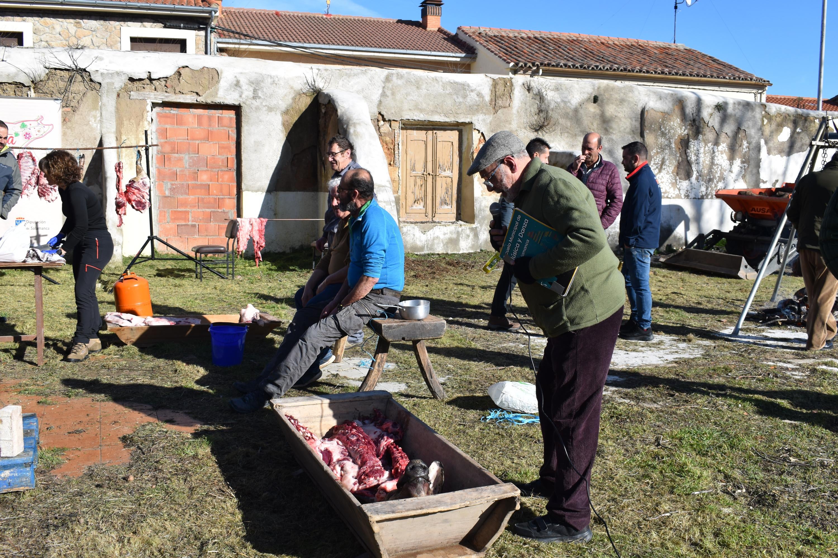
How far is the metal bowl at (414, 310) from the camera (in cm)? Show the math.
Opposite edges: (399, 309), (429, 309)
Physical size ≈ 21.6 cm
Apparent size = 429 − 399 = 30 px
Focal length ≈ 690 px
Depth = focal length × physical size / apparent size = 690 × 21.6 / 30 = 496.8 cm
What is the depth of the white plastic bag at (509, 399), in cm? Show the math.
Opposite edges: (488, 394), (537, 398)
Physical size ≈ 33.3 cm
Apparent size = √((537 − 488)² + (398 − 394)²) = 49 px
Depth = focal length × physical size / apparent size = 690 × 33.3 / 49 = 468.9 cm
